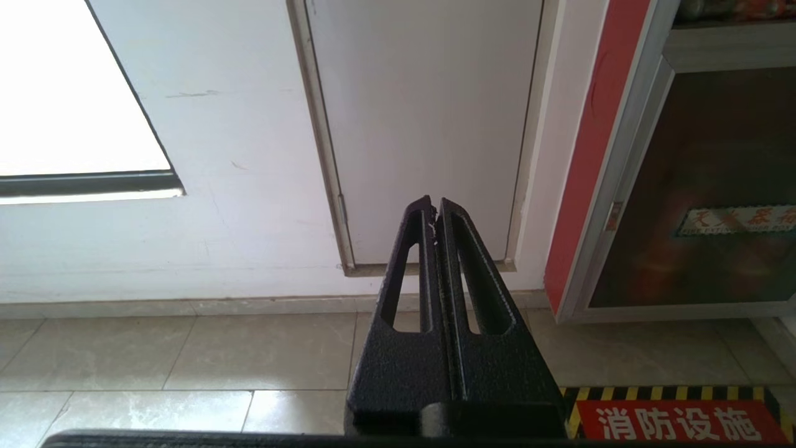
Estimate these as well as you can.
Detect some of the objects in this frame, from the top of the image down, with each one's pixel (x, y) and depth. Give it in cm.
- white door: [420, 98], 99.6 cm
- window: [73, 126], 111.8 cm
- red floor sign: [746, 422], 109.5 cm

